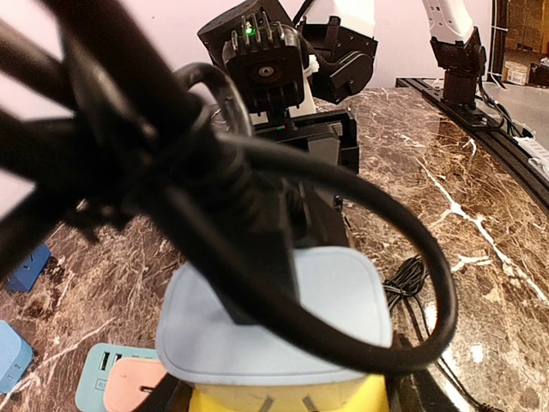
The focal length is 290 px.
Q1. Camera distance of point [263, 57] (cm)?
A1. 12.2

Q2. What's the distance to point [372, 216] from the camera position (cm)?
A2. 26.1

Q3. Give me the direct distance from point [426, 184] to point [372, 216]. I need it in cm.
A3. 8.6

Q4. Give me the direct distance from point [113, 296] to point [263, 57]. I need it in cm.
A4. 22.3

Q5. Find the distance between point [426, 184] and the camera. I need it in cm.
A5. 28.6

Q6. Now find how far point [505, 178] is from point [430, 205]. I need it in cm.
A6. 13.1

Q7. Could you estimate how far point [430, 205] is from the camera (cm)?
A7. 26.1

